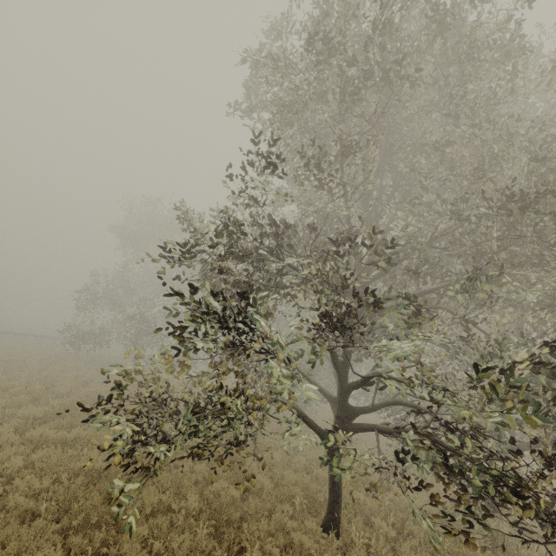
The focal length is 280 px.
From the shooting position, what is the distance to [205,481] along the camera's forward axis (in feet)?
24.9

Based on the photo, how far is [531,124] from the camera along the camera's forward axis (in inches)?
309

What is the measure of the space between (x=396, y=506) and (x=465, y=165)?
31.4 feet

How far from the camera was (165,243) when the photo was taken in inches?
184

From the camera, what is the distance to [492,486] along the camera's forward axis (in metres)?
3.65

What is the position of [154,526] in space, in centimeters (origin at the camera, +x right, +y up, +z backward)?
(-244, -489, -548)

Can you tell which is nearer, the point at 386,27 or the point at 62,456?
the point at 386,27

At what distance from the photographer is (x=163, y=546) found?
495 cm

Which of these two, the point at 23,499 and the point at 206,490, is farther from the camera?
the point at 206,490

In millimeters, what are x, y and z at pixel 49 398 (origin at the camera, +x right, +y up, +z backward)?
(-9836, -5170, -11945)

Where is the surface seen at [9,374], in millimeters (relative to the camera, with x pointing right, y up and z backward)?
(-13216, -4761, -13664)

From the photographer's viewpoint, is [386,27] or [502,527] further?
[502,527]

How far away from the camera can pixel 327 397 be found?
7.41 metres

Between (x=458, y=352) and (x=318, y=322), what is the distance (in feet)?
13.9

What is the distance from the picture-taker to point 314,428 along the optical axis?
21.9ft

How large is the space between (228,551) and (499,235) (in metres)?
8.36

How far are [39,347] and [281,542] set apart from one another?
3141 centimetres

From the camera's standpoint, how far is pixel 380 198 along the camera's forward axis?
855cm

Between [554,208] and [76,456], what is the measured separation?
12799mm

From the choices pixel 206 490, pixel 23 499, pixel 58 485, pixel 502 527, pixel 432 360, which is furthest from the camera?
pixel 432 360

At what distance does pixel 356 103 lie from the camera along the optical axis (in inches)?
243

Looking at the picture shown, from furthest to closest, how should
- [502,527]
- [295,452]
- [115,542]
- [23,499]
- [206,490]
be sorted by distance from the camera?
[295,452]
[502,527]
[206,490]
[23,499]
[115,542]
